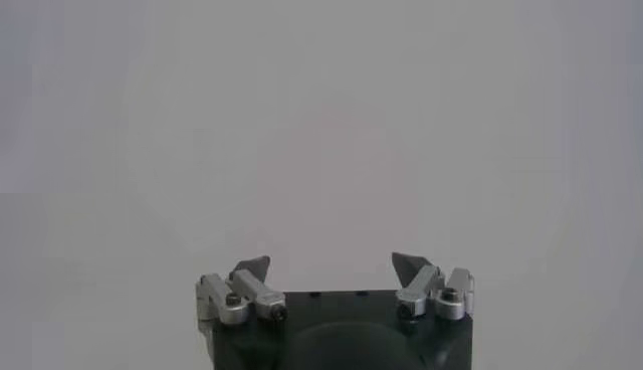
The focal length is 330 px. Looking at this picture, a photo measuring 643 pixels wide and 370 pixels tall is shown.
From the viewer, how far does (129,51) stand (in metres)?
0.512

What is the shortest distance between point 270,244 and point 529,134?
0.315 metres

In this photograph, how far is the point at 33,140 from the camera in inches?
21.09

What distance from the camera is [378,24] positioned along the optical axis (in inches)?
16.13

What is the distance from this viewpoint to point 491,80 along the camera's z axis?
35.9 centimetres

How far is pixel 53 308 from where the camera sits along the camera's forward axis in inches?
18.92

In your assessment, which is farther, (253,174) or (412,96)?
(253,174)

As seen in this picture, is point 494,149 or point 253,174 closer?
point 494,149

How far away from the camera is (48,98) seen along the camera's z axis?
53.9cm

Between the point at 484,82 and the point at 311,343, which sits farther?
the point at 484,82

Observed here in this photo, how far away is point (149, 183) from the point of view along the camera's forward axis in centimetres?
47.1

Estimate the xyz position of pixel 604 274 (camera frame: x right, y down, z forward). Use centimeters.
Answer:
(28.3, 8.5, 33.1)

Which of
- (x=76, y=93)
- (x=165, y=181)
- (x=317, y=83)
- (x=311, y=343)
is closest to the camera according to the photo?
(x=311, y=343)

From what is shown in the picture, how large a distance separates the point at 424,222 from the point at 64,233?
1.699 feet

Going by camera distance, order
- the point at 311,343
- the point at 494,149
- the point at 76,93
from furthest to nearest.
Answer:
the point at 76,93 → the point at 494,149 → the point at 311,343

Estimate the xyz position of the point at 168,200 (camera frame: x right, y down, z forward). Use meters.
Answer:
(-0.216, 0.013, 0.459)

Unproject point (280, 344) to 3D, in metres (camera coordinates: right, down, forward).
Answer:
(-0.018, 0.063, 0.135)

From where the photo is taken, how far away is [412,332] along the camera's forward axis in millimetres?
143

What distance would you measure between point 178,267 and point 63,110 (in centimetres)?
33.5

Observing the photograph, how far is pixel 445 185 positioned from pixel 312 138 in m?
0.169

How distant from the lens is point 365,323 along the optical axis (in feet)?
0.473

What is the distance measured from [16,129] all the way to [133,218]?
288 mm

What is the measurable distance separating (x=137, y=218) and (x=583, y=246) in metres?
0.548
